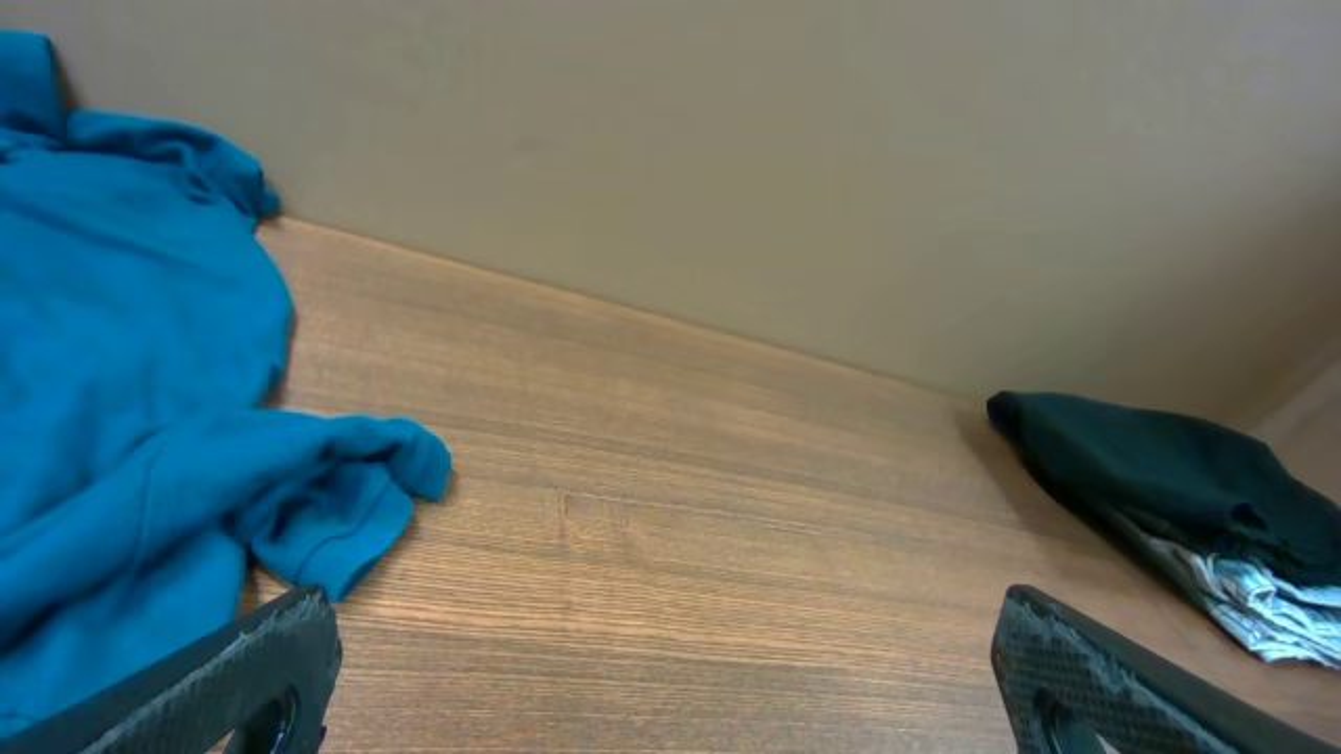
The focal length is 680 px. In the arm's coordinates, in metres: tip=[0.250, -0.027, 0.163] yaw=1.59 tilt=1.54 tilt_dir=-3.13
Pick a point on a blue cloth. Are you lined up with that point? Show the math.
Blue cloth: at (170, 482)
Going straight down, the gripper lands: below the image
Offset right in the image ≈ -0.143 m
Offset up in the image ≈ 0.130 m
Image right, in the arm's axes = (cos(yaw), sin(yaw)) = (cos(1.59), sin(1.59)) = (-0.019, 1.000)
Image up, in the arm's axes = (-sin(yaw), cos(yaw)) = (-1.000, -0.019)
Move = offset right × image right + offset up × image up = -0.143 × (-0.019, 1.000) + 0.130 × (-1.000, -0.019) = (-0.127, -0.145) m
Target = tip + move = (0.250, -0.027) + (-0.127, -0.145) = (0.123, -0.172) m
Length of the move = √((-0.127)² + (-0.145)²) = 0.193 m
Lined up (within 0.02 m)? 0.193 ≥ 0.02, so no
